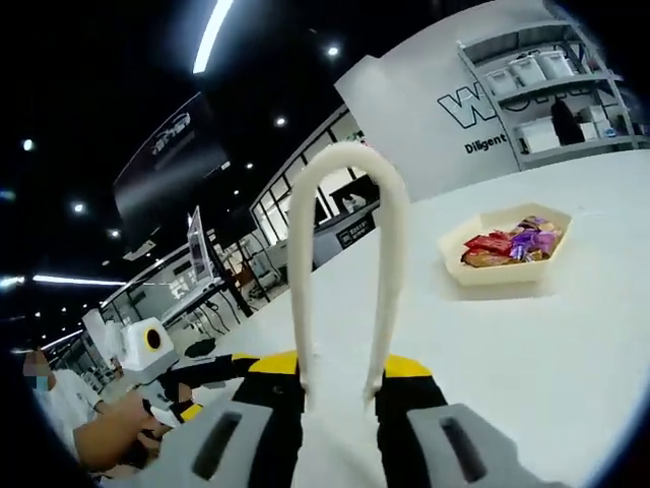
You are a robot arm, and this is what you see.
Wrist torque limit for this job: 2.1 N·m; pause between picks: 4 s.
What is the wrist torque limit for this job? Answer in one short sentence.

The wrist torque limit is 2.1 N·m.

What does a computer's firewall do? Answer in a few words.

Blocks unwanted network traffic.

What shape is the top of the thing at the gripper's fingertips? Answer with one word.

Loop

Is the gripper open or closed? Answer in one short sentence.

The gripper looks partly closed, with a jaw on either side of something white.

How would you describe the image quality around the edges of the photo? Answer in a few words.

Wide-angle distortion with dark corners.

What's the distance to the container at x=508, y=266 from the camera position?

Close to 0.16 m.

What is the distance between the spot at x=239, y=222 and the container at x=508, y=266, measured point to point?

I get 2.66 m.

